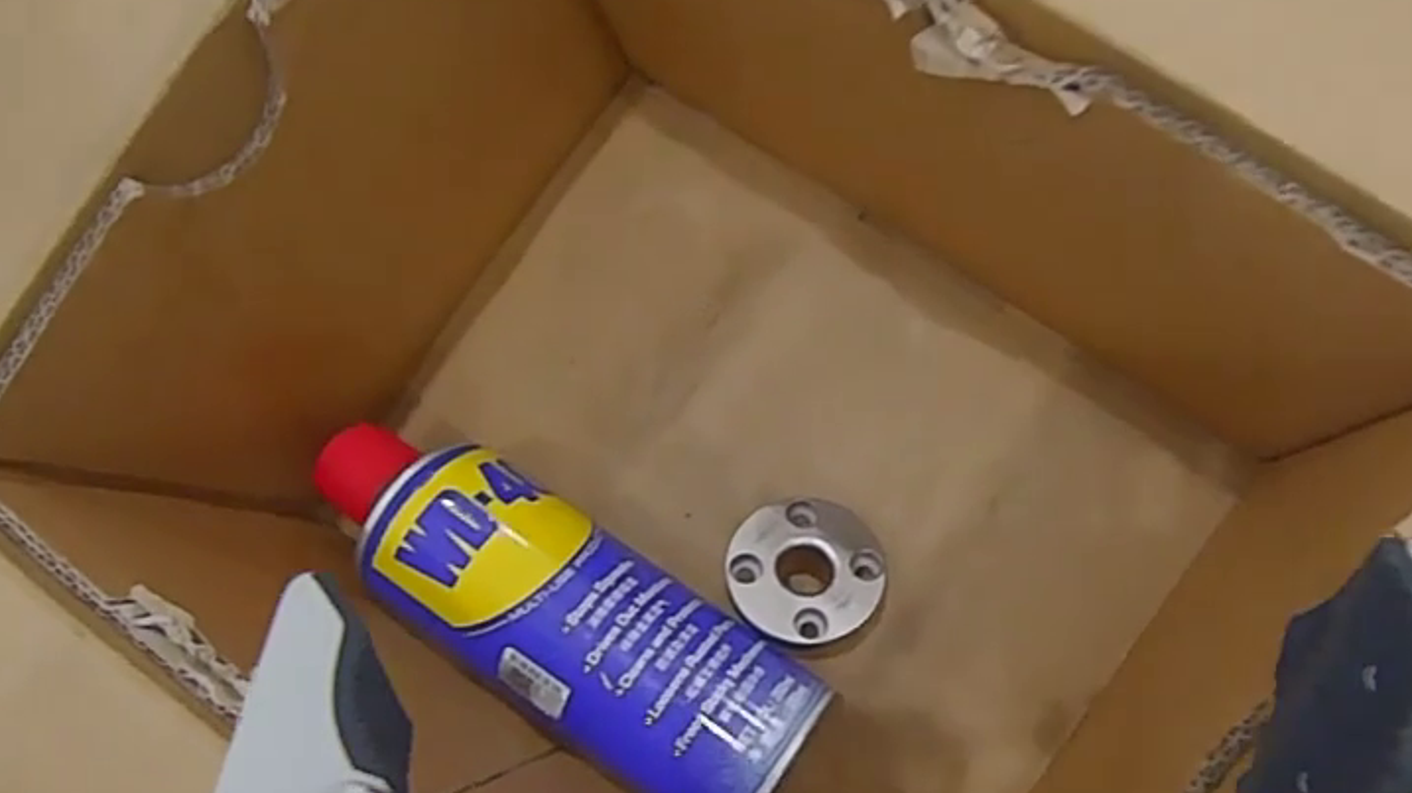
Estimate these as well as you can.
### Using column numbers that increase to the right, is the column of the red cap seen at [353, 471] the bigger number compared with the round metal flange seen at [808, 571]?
no

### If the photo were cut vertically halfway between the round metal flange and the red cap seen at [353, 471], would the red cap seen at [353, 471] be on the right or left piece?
left

